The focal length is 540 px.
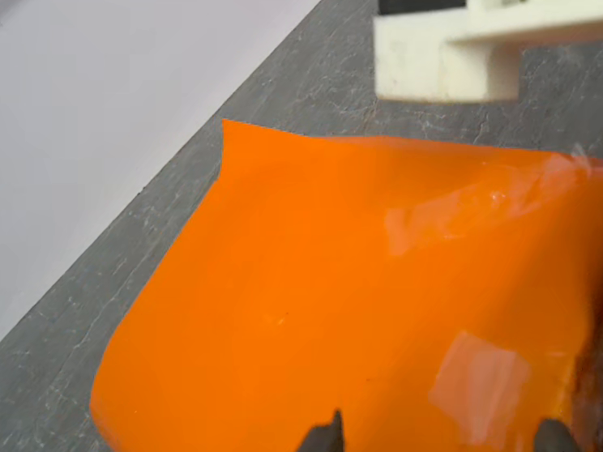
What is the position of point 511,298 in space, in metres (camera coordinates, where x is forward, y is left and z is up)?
(0.149, -0.059, -0.019)

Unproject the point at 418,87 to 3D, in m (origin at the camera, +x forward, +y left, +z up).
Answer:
(0.127, -0.028, 0.031)

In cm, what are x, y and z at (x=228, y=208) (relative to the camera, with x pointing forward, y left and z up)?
(26.4, 3.0, 0.9)

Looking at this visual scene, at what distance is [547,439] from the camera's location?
0.265 feet

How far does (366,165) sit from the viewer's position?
0.219 metres

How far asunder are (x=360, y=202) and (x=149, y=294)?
11.6 centimetres

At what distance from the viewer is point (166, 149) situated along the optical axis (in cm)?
56.5

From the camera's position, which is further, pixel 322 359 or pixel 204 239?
pixel 204 239

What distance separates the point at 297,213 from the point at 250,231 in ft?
0.081

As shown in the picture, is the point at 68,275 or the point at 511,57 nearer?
the point at 511,57

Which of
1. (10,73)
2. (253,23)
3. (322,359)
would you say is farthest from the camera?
(253,23)

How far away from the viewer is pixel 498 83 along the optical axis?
121 mm

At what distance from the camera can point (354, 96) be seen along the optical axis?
410mm

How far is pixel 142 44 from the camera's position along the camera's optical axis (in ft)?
1.740

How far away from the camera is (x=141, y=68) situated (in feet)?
1.756

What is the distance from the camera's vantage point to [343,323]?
190mm

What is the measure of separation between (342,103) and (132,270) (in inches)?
7.89

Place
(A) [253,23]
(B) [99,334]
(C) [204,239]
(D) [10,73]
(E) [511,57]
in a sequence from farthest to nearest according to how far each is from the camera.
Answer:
(A) [253,23] > (D) [10,73] > (B) [99,334] > (C) [204,239] > (E) [511,57]

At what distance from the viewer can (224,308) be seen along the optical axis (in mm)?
235

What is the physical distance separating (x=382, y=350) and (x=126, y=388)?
0.404 feet

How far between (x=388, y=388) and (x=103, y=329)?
1.054 ft

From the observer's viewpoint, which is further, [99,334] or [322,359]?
[99,334]

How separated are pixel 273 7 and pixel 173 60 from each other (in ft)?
0.366
